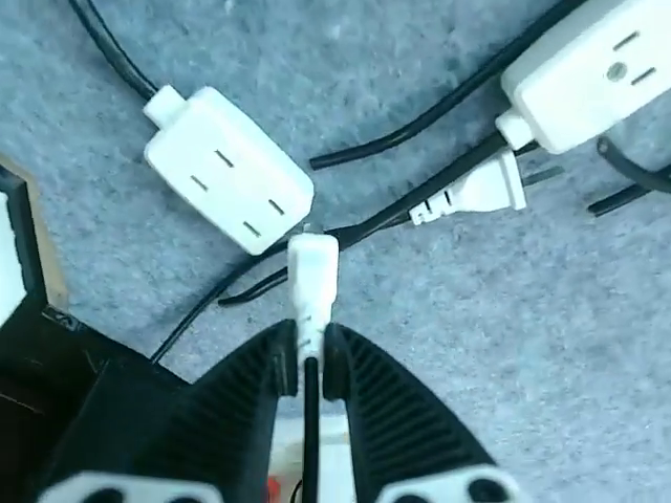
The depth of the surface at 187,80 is 14.7 cm.
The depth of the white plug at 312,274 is 12.8 cm.
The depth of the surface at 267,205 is 14.9 cm.
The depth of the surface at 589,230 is 17.8 cm.
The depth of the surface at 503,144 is 14.5 cm.
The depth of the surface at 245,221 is 15.3 cm.
